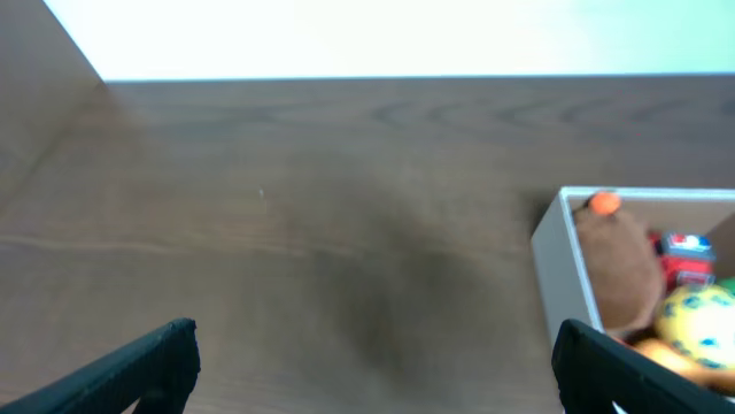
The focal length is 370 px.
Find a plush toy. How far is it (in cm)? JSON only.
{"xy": [621, 262], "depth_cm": 32.0}
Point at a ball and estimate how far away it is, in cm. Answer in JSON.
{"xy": [695, 315], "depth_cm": 28.8}
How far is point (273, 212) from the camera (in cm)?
48.8
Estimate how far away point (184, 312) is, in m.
0.416
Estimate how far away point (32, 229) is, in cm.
49.3
